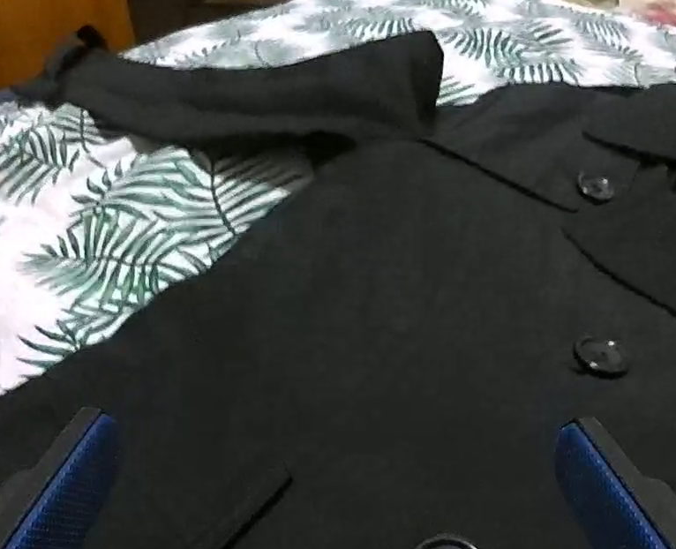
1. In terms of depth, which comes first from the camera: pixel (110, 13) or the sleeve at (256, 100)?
the sleeve at (256, 100)
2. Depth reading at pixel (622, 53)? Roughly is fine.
about 51 cm
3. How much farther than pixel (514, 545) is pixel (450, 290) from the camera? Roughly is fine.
about 8 cm
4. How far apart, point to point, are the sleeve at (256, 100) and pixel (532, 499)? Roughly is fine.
about 30 cm
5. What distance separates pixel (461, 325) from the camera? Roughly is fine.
about 20 cm
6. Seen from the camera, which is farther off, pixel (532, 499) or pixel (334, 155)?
pixel (334, 155)
